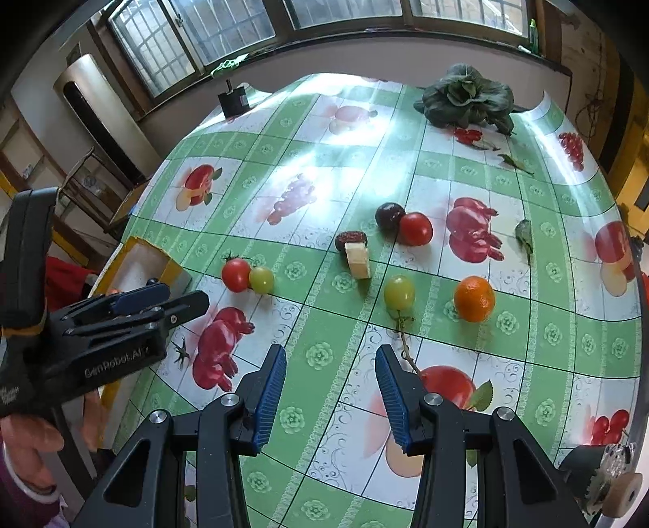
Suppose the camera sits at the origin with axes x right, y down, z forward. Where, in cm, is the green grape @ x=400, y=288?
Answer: 5.7, 0.0, 18.8
